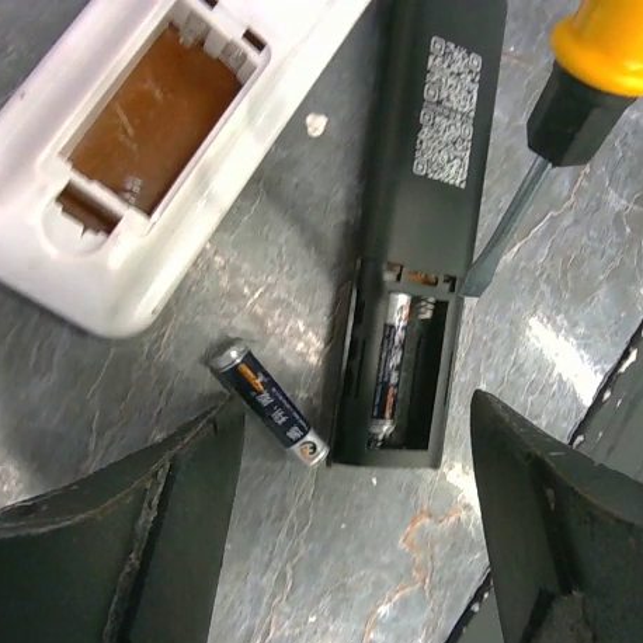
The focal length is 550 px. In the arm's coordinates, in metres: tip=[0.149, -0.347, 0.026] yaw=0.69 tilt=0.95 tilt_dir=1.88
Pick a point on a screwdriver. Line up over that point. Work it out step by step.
Screwdriver: at (614, 45)
Spot straight below the gripper: (337, 405)
Error right in the picture ≈ 0.003 m
Error up in the picture ≈ 0.062 m
Picture right, in the arm's axes = (cos(yaw), sin(yaw)) = (cos(0.69), sin(0.69)) = (0.771, 0.637)
Picture up, in the arm's axes = (-sin(yaw), cos(yaw)) = (-0.637, 0.771)
Move = error right × picture right + error up × picture up = 0.003 × (0.771, 0.637) + 0.062 × (-0.637, 0.771) = (-0.037, 0.050) m
New position = tip + move = (0.149, -0.347) + (-0.037, 0.050) = (0.112, -0.297) m
Distance to move = √((-0.037)² + 0.050²) = 0.062 m
Already lined up (within 0.02 m)? 0.062 ≥ 0.02, so no
